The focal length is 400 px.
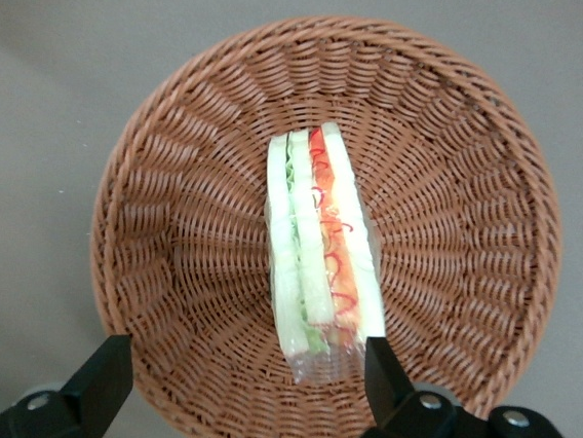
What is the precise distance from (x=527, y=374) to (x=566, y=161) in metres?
0.17

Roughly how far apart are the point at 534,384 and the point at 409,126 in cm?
23.2

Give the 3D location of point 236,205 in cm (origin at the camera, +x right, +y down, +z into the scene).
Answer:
(-4.0, -1.0, 28.8)

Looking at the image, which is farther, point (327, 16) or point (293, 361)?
point (327, 16)

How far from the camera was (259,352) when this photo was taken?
296mm

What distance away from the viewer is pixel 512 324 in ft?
0.86

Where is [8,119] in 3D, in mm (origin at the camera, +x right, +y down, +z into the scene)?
(-208, -73, 284)

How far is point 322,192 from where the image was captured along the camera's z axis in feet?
0.73

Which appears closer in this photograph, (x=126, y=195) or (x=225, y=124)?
(x=126, y=195)

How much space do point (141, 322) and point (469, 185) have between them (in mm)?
245

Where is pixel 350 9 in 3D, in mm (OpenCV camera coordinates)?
(43, -154, 292)

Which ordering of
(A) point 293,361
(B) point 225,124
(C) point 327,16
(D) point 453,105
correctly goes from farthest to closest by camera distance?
(B) point 225,124
(D) point 453,105
(C) point 327,16
(A) point 293,361

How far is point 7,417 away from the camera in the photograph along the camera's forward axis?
99 millimetres

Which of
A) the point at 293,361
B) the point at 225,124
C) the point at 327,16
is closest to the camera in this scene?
the point at 293,361

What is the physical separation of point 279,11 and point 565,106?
0.23m

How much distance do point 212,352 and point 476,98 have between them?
24.7 centimetres

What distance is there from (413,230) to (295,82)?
0.446 ft

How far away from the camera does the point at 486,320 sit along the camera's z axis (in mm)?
279

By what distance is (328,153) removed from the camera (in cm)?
24.2

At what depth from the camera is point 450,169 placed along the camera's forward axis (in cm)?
29.0

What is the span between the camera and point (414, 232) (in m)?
0.29

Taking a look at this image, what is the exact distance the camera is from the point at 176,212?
0.942 feet

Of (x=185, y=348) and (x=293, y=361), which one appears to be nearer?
(x=293, y=361)
